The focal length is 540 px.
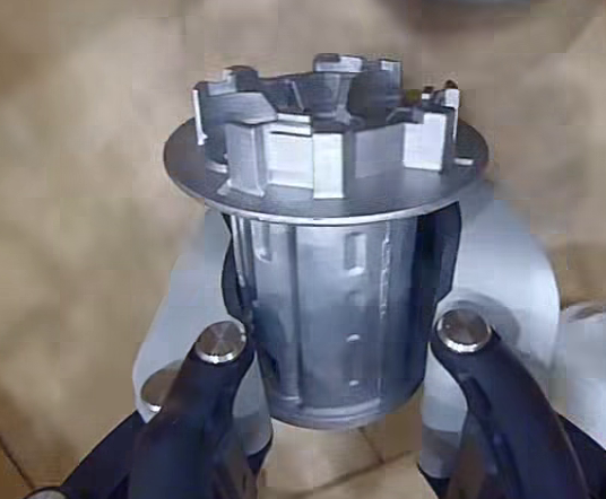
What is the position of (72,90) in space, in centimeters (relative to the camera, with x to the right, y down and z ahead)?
(-6.4, -4.3, 15.8)

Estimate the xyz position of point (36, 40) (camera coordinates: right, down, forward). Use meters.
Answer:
(-0.073, -0.056, 0.155)

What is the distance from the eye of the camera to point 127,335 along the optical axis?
0.177m

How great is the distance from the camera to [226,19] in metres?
0.144

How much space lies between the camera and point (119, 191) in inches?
6.48

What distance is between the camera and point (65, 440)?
0.628 ft

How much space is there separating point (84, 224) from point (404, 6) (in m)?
0.109

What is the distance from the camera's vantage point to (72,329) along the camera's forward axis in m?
0.180

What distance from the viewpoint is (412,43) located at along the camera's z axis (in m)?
0.137

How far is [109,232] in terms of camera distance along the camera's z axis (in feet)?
0.553

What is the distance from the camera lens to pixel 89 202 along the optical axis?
0.547ft

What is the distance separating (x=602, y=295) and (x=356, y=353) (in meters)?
0.084

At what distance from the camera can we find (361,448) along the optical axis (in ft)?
0.576

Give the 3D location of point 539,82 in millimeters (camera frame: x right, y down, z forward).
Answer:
(60, -43, 133)

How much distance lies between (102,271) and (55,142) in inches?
1.53
